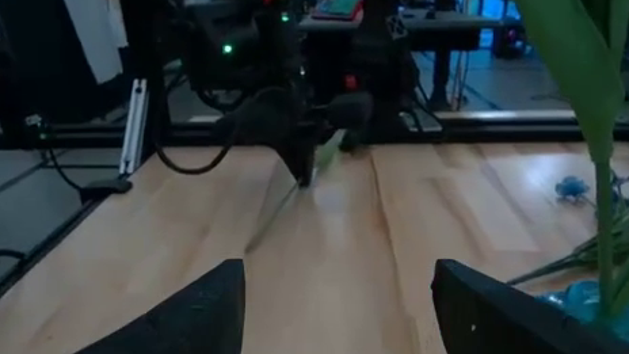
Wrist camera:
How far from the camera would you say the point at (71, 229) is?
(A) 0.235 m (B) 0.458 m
B
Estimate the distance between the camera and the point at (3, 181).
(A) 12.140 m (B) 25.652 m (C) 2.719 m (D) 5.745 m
C
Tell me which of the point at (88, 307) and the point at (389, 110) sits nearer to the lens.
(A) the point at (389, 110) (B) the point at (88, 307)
B
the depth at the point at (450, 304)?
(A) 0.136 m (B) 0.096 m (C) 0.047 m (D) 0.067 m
B
